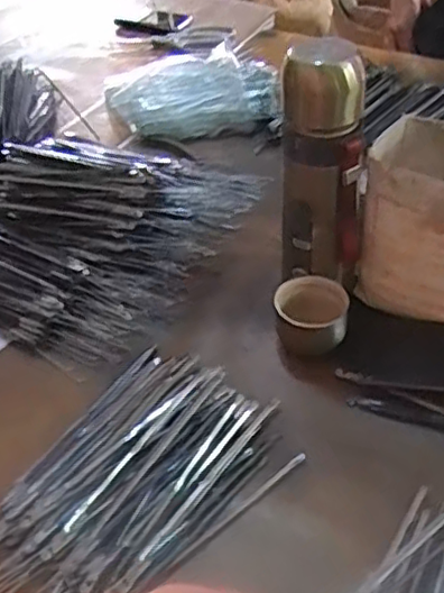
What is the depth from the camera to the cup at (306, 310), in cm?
61.5
